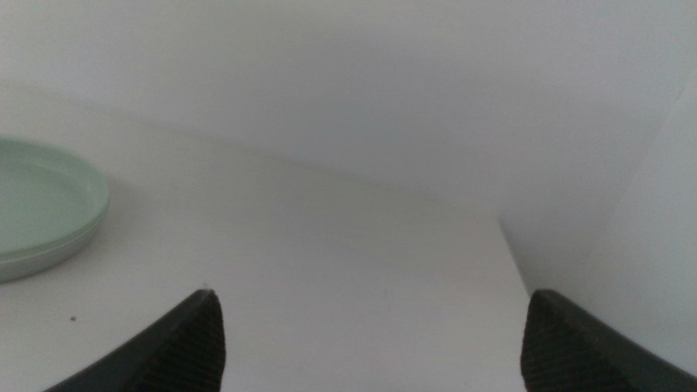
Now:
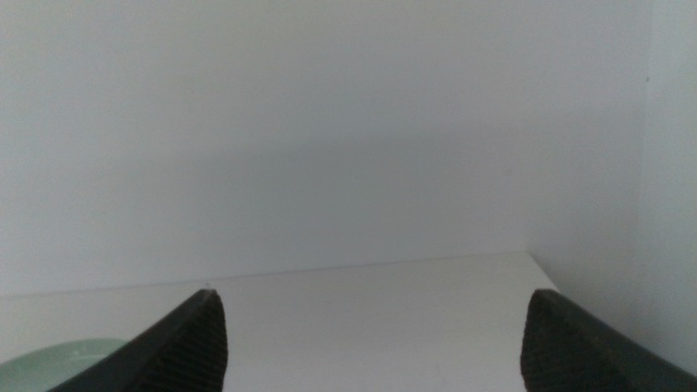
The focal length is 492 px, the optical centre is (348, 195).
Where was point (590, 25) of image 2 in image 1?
[658, 19]
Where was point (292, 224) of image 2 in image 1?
[288, 112]
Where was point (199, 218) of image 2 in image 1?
[195, 70]
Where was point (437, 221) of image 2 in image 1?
[430, 160]
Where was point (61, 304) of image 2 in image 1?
[24, 106]
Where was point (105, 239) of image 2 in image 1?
[88, 54]
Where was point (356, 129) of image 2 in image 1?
[389, 36]
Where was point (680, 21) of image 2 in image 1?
out of view
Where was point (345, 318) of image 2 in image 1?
[315, 220]
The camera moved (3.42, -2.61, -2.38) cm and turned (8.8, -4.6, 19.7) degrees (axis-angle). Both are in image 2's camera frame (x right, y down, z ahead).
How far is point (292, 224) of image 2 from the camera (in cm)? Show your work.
Match in image 1: (288, 112)
Lens distortion: small
Without the rotation = (288, 112) rotated by (-8.8, 4.6, -19.7) degrees = (316, 205)
Shift in x = 316 - 292 = 24 px
Pixels from centre = 316 - 348 = -32 px
Depth = (focal length * move right - pixels from centre * move ahead) / shift = (492 * 3.42 - (-32) * (-2.38)) / 24 = (1682.64 - 76.16) / 24 = 1606.48 / 24 = 66.9 cm
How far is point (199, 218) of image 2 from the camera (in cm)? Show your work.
Match in image 1: (195, 70)
Lens distortion: small
Without the rotation = (195, 70) rotated by (-8.8, 4.6, -19.7) degrees = (220, 198)
Shift in x = 220 - 199 = 21 px
Pixels from centre = 220 - 348 = -128 px
Depth = (focal length * move right - pixels from centre * move ahead) / shift = (492 * 3.42 - (-128) * (-2.38)) / 21 = (1682.64 - 304.64) / 21 = 1378 / 21 = 65.6 cm
